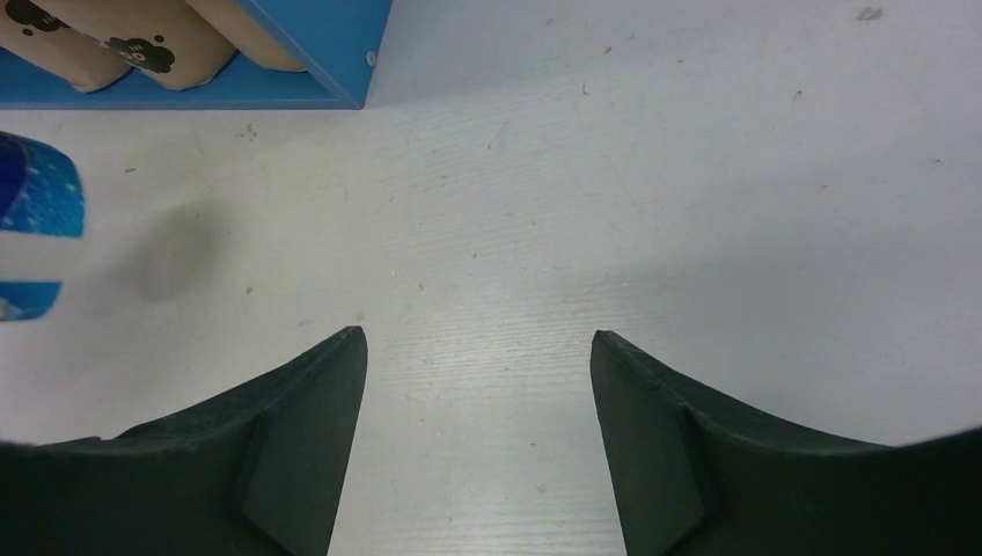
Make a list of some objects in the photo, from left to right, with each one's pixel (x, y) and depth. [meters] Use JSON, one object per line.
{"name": "beige bag", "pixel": [37, 37], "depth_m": 0.373}
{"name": "blue and white container", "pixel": [42, 213], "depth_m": 0.255}
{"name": "beige bag", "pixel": [168, 41], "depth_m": 0.351}
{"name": "blue shelf", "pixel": [334, 39], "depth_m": 0.313}

